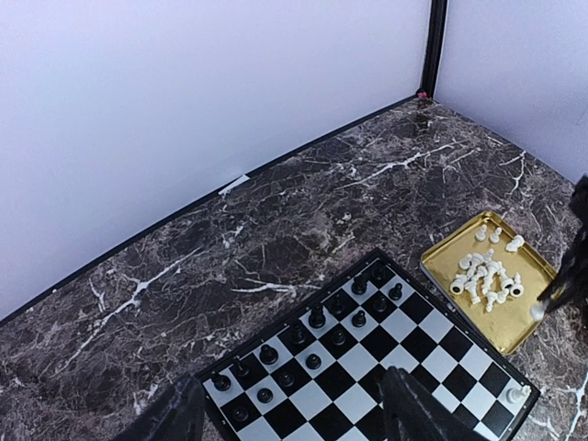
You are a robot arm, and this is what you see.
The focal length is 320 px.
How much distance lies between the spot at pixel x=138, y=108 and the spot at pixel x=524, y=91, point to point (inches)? Looks like 30.4in.
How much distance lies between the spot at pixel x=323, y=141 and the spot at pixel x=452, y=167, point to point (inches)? Looks like 9.7in.
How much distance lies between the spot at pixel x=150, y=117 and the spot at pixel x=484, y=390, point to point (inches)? Looks like 20.9in.
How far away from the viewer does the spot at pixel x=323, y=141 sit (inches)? Looks like 23.1in.
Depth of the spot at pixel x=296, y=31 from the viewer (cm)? About 44.8cm from the camera.
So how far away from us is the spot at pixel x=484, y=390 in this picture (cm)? Approximately 25.4cm.
